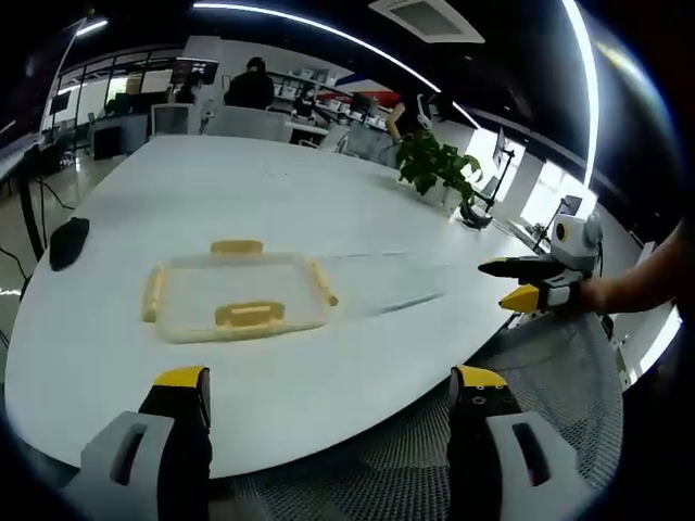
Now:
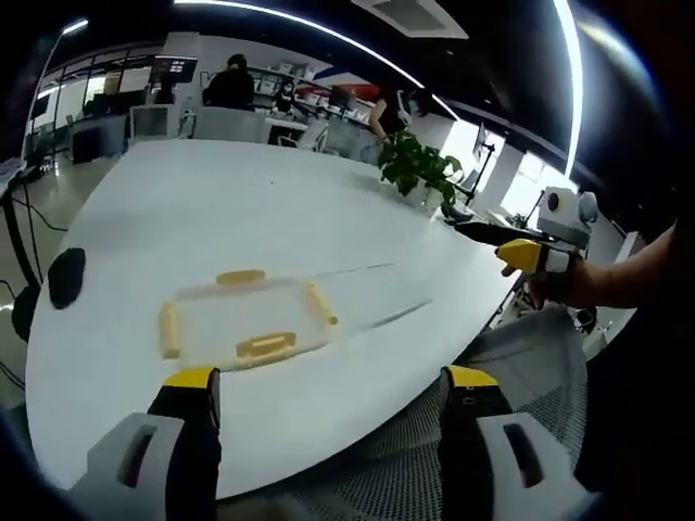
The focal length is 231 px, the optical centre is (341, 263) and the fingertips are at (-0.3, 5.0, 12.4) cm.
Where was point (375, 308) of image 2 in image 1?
[381, 295]
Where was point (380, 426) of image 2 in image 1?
[382, 422]
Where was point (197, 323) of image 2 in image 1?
[185, 290]
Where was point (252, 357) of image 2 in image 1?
[233, 327]
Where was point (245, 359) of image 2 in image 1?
[225, 328]
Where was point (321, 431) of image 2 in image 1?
[317, 424]
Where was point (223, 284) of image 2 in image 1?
[217, 254]
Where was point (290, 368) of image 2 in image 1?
[280, 346]
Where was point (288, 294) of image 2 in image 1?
[287, 271]
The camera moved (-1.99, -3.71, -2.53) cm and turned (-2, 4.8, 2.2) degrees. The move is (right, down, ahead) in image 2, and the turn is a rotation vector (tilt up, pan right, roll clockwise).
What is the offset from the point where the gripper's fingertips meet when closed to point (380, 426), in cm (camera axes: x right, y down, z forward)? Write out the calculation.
In image 1: (382, 422)
Lens distortion: too large to triangulate
Estimated depth ≈ 18.7 cm
Right of the camera ≈ 4.0 cm
Down from the camera ≈ 16.3 cm
From the fingertips = (right, down, depth) - fingertips = (4.0, 16.3, 18.7) - (-0.3, 5.0, 12.4) = (4.3, 11.3, 6.3) cm
Would the fingertips close on that exact spot? no
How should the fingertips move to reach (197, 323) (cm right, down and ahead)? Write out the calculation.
In image 1: (185, 290)
Lens distortion: too large to triangulate
Estimated depth ≈ 20.9 cm
Right of the camera ≈ -15.5 cm
Down from the camera ≈ 6.5 cm
From the fingertips = (right, down, depth) - fingertips = (-15.5, 6.5, 20.9) - (-0.3, 5.0, 12.4) = (-15.2, 1.5, 8.5) cm
Would the fingertips close on that exact spot? no
